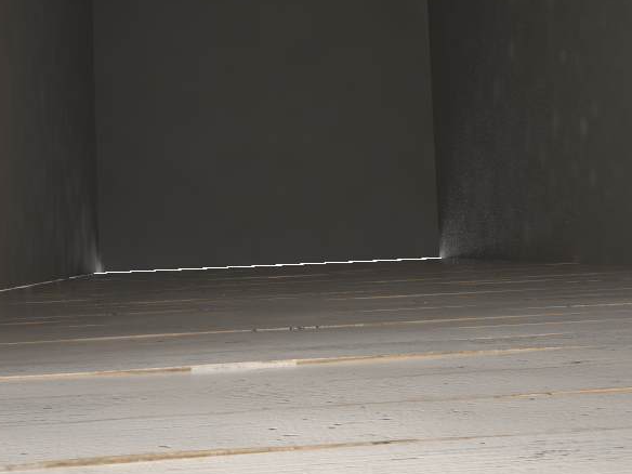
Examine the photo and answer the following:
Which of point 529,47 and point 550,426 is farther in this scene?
point 529,47

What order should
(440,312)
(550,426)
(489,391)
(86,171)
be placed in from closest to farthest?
(550,426) < (489,391) < (440,312) < (86,171)

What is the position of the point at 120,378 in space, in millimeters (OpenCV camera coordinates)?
(-216, 156, 1076)

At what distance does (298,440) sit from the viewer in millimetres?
675

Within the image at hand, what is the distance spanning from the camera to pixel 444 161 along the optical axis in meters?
7.25

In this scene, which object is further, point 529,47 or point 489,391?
point 529,47

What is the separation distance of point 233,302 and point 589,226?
247 cm

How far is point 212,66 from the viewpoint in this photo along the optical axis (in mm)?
7437

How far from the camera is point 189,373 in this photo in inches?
42.9

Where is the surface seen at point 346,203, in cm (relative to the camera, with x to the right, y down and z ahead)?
(24, -26, 752)

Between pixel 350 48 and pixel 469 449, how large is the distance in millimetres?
7107

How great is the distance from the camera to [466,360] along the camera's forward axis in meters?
1.08

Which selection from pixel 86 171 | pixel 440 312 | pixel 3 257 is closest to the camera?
pixel 440 312

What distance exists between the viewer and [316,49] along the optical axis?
751 cm

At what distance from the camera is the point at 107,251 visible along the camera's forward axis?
24.1 feet

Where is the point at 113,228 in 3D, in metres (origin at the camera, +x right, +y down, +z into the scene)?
(-1.55, -0.07, 7.35)

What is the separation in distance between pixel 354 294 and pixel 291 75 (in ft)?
16.9

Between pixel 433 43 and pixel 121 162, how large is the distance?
259 centimetres

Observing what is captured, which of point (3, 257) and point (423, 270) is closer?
point (3, 257)

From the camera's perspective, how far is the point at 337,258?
24.6ft

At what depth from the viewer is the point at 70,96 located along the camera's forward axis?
6159 millimetres

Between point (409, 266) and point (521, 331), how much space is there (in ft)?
12.6

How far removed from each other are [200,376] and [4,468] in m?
0.44
